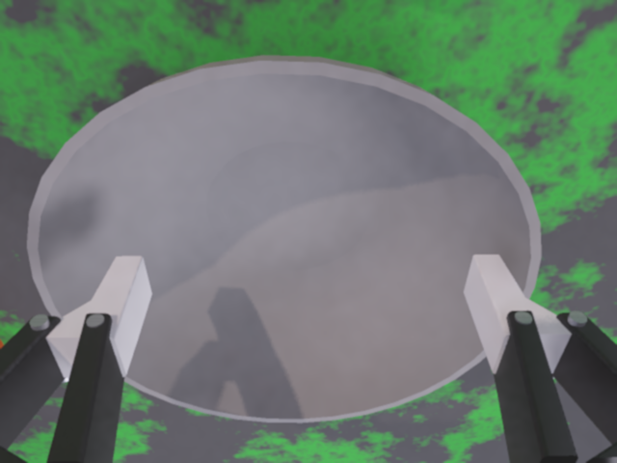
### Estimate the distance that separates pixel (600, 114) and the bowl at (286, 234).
approximately 4.7 inches

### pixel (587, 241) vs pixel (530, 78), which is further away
pixel (587, 241)

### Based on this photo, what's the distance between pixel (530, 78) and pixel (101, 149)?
approximately 5.3 inches

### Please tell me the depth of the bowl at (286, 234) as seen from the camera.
approximately 8.1 inches

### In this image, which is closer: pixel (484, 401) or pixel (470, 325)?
pixel (470, 325)

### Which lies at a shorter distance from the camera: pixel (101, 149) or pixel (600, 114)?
pixel (101, 149)

